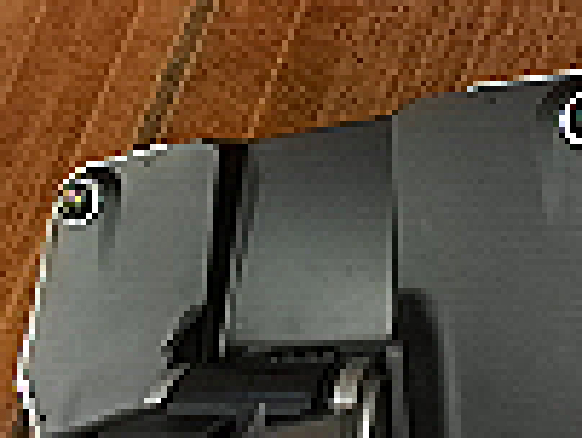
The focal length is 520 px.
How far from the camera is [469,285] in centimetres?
39.2

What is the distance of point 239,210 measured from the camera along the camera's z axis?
0.540 meters

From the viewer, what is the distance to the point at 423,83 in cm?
73.8

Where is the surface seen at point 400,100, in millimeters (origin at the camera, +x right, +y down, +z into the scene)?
(161, -174, 749)

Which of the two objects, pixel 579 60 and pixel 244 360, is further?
pixel 579 60

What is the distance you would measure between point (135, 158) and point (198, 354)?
0.743ft

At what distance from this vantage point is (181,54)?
3.092ft

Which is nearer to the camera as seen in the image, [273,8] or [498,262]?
[498,262]

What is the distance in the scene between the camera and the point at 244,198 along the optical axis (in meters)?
0.541

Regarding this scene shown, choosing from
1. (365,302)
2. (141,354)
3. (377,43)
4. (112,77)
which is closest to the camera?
(365,302)

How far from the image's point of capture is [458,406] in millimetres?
374

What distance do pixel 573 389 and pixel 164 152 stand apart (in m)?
0.447

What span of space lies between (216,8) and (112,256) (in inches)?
21.54

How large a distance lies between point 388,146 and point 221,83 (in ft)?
1.638

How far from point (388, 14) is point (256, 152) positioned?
0.387m

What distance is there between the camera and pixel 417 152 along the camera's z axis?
44.6cm

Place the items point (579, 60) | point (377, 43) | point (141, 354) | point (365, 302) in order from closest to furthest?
point (365, 302), point (141, 354), point (579, 60), point (377, 43)

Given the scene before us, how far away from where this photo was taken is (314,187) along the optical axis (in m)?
0.506

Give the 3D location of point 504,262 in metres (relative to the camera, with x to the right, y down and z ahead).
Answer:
(0.166, 0.034, 0.389)

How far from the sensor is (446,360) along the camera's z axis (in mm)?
384

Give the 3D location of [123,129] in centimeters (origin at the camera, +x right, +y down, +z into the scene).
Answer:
(-29.3, -16.0, 96.7)

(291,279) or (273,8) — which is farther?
(273,8)

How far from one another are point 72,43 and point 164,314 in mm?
765
